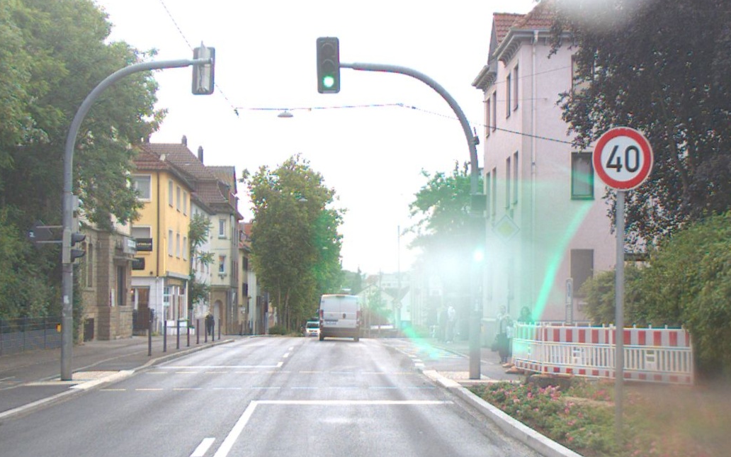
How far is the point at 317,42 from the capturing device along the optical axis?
22250 mm

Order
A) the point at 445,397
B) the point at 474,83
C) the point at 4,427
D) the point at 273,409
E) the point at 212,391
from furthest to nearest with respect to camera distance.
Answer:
the point at 474,83 → the point at 212,391 → the point at 445,397 → the point at 273,409 → the point at 4,427

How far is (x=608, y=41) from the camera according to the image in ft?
80.5

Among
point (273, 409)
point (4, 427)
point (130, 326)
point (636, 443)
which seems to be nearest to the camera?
point (636, 443)

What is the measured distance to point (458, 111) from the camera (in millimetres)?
22966

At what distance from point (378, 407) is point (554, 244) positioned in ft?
78.5

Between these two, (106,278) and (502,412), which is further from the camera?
(106,278)

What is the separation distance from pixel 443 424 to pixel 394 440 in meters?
1.72

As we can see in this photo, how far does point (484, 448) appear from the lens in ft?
38.2

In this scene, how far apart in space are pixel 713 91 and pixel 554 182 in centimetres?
1707

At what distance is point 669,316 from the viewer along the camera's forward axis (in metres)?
20.7

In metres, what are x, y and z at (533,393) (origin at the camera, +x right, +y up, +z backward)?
(2.41, -2.25, -16.28)

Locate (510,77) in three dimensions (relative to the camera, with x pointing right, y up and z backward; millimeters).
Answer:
(5382, 5311, -42666)

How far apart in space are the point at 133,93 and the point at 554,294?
1533cm

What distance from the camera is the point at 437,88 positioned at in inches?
903

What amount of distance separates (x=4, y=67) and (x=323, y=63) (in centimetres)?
608

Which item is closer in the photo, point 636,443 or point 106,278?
point 636,443

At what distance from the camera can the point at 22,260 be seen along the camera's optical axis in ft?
123

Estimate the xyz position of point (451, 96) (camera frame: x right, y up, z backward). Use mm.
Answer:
(1703, 2499, -22850)

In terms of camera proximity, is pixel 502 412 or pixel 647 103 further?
pixel 647 103

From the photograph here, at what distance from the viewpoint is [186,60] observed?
22.8m

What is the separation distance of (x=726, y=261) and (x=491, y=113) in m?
29.7

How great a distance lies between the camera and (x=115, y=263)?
50.2m
